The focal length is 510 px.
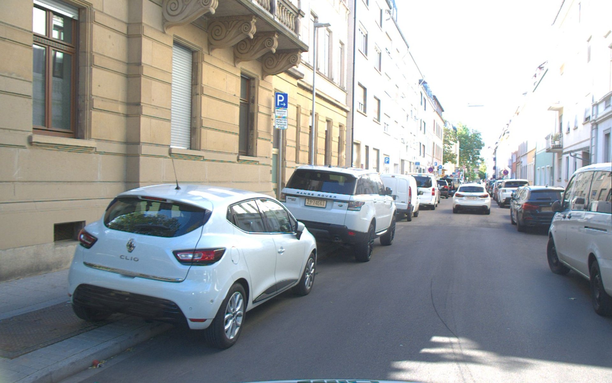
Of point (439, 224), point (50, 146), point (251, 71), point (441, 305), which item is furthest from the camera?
point (439, 224)

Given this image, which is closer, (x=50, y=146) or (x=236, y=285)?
(x=236, y=285)

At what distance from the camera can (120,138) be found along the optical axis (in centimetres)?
912

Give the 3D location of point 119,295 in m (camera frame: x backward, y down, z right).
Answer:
(-4.74, 0.94, -1.77)

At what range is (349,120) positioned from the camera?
26.4 metres

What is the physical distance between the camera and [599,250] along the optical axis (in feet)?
21.4

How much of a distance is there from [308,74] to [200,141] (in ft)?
32.9

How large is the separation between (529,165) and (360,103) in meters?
35.5

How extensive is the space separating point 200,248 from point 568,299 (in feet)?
17.9

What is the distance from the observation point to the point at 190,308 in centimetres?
458

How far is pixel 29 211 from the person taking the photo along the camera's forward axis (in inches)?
281

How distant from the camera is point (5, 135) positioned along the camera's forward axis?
6891 mm

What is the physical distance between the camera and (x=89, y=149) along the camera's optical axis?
8330mm

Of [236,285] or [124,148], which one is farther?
[124,148]

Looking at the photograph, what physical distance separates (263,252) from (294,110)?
41.1 feet

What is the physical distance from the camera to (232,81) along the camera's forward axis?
12.5 m

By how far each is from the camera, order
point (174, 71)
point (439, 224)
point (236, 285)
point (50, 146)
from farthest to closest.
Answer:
point (439, 224) > point (174, 71) > point (50, 146) > point (236, 285)

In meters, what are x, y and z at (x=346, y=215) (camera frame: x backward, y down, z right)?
(-9.89, 0.49, 0.69)

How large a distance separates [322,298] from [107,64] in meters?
5.25

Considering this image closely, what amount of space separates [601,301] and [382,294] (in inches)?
112

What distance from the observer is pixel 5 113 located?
22.7 ft

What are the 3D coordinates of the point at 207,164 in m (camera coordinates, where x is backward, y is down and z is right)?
(-11.48, -0.50, -2.31)

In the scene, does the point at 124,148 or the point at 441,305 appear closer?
the point at 441,305
